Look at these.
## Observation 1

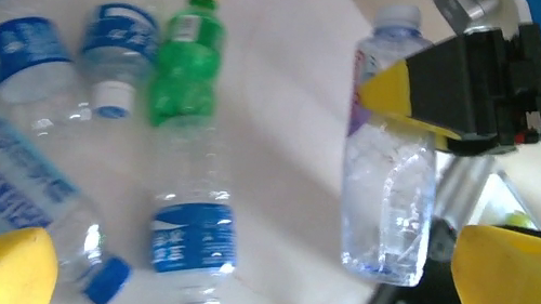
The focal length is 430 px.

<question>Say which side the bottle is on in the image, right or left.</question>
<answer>right</answer>
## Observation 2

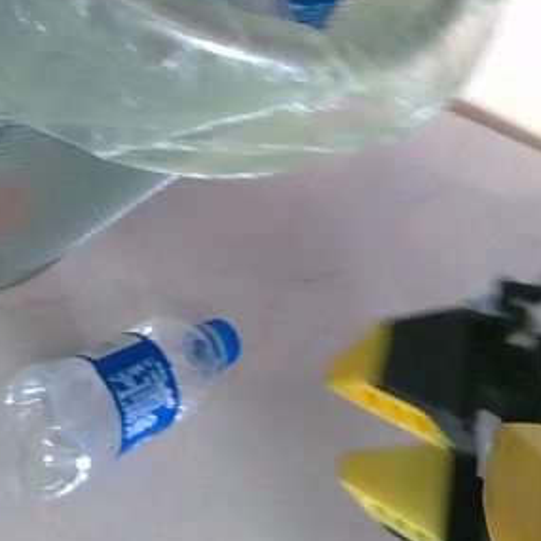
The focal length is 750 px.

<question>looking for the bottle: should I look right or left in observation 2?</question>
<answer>left</answer>
